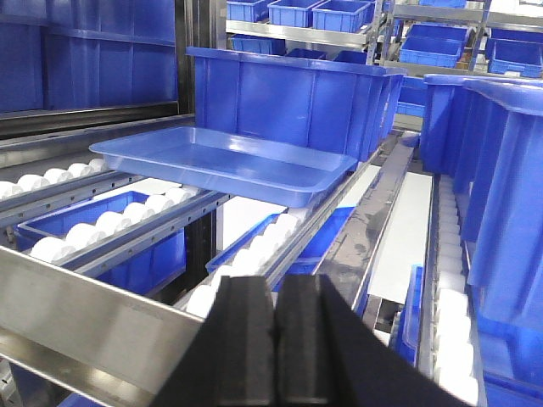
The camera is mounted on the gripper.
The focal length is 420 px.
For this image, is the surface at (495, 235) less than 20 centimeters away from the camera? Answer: No.
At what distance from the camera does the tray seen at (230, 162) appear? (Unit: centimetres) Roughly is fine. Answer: ~66 centimeters.
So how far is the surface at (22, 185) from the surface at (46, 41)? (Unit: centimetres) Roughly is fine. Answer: ~46 centimeters.
